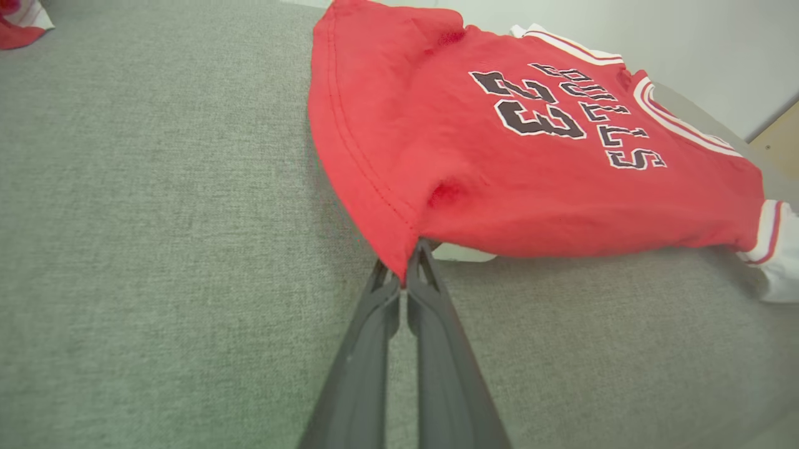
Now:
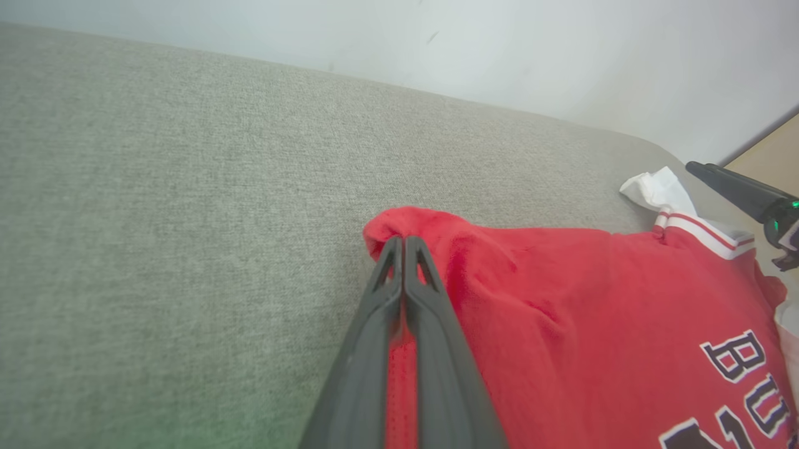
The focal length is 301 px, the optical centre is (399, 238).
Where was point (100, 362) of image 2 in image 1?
[239, 57]
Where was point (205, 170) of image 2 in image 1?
[280, 22]
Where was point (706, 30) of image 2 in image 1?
out of view
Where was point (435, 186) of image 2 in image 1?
hidden
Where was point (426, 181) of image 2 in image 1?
hidden
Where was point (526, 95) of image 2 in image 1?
hidden
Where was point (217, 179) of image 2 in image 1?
[286, 25]
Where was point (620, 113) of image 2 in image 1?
[631, 54]
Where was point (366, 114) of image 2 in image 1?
hidden
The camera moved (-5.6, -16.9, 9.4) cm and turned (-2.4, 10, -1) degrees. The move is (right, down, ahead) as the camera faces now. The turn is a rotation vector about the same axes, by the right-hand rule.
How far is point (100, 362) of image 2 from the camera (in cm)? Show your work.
In image 1: (239, 57)
Lens distortion: too large to triangulate
Depth by eye ≈ 7.9 cm
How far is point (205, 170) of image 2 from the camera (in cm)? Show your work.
In image 1: (280, 22)
Lens distortion: small
Corrected for the turn = (280, 22) rotated by (2.4, -10, 1) degrees = (213, -22)
Parallax in y = -22 - 170 = -192 px
Pixels from centre = -22 - 238 = -260 px
Depth = (focal length * move down - pixels from centre * move ahead) / parallax = (301 * (-16.9) - (-260) * 9.4) / (-192) = (-5086.9 - (-2444)) / (-192) = -2642.9 / (-192) = 13.8 cm
